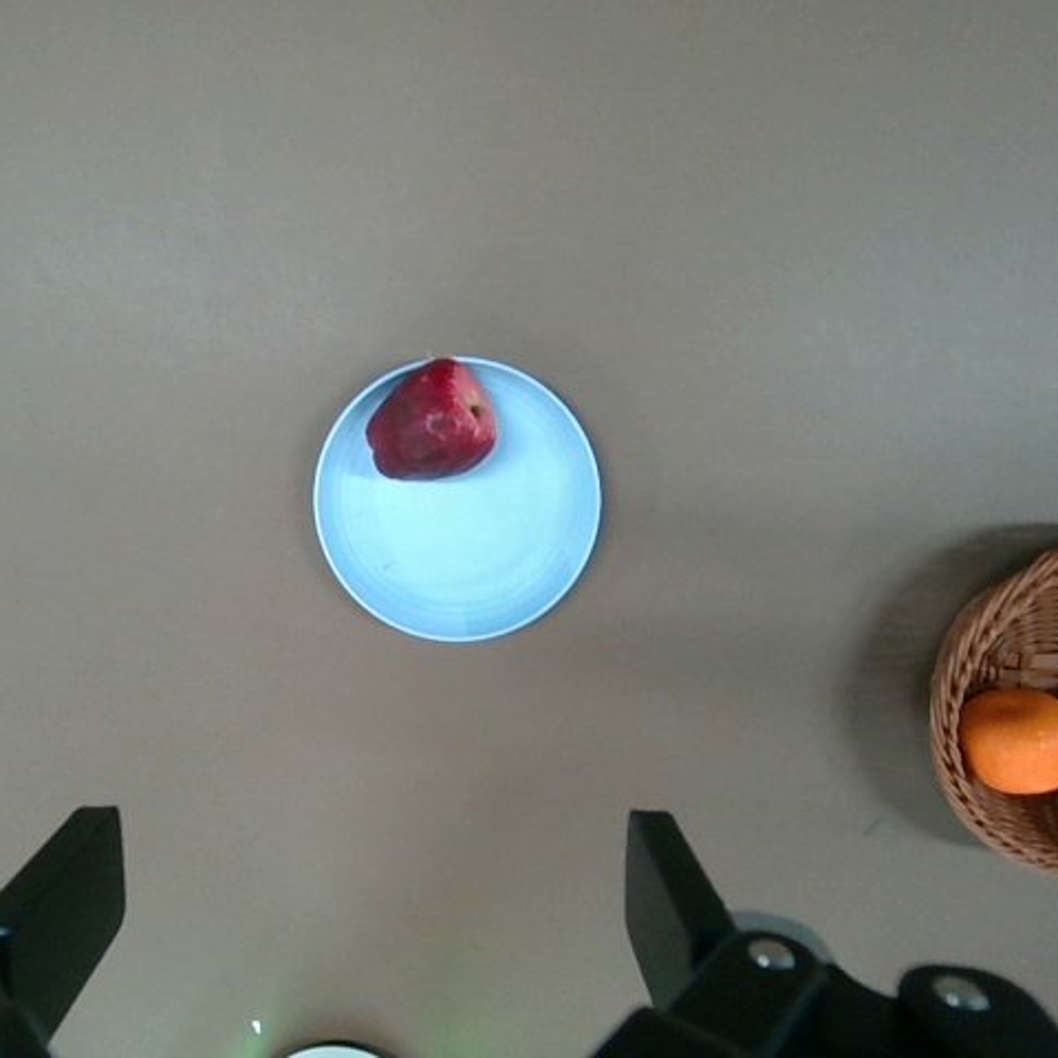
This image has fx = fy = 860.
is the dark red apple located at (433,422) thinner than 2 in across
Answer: No.
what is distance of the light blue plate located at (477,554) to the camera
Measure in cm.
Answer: 61.7 cm.
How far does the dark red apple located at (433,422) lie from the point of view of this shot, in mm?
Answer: 529 mm.
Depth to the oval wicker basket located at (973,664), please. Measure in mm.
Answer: 550 mm.
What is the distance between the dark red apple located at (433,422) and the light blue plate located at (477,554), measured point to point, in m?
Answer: 0.125 m.
